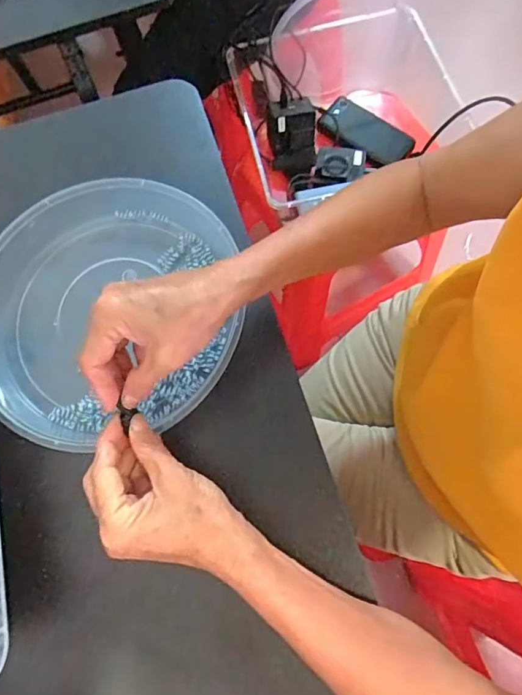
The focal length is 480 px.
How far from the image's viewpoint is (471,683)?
0.315m

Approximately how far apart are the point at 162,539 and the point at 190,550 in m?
0.018

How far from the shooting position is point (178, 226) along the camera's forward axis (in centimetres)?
45.3

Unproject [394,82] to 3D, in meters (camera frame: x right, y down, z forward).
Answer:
(0.241, -0.483, 0.832)

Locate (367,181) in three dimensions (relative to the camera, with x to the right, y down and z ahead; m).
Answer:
(0.086, -0.135, 0.377)

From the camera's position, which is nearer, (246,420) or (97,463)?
(97,463)

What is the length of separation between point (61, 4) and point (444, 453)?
2.263 feet

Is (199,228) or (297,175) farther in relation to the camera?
(297,175)

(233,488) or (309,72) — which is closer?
(233,488)

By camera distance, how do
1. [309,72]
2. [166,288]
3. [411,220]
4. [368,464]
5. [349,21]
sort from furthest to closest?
[309,72]
[349,21]
[368,464]
[411,220]
[166,288]

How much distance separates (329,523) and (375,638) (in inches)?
3.33

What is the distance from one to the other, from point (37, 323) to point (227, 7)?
0.696m

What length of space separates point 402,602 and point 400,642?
0.576m

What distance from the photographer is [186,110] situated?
49.2cm

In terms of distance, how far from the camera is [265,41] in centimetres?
68.8

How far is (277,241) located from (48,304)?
0.272 meters

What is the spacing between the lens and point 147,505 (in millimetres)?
310

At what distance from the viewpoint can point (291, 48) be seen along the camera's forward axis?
0.740 m

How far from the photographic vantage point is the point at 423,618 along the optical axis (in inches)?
32.22

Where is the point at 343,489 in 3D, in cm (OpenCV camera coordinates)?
(8.5, 14.4, 51.9)

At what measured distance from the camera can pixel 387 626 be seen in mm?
328

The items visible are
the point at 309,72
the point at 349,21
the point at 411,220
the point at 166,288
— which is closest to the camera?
the point at 166,288

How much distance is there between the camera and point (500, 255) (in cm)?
27.8
